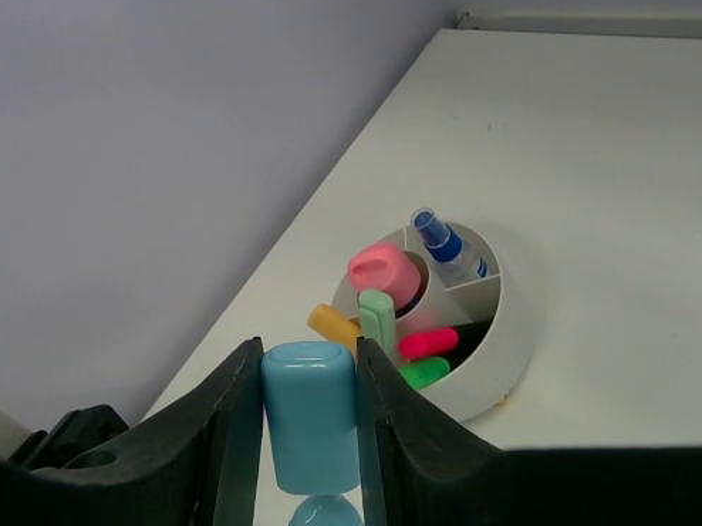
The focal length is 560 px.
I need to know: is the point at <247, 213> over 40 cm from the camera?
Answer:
Yep
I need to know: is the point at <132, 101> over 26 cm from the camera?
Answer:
Yep
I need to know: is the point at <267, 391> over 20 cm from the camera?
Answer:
Nope
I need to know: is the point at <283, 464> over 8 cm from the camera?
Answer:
Yep
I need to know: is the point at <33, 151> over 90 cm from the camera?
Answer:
Nope
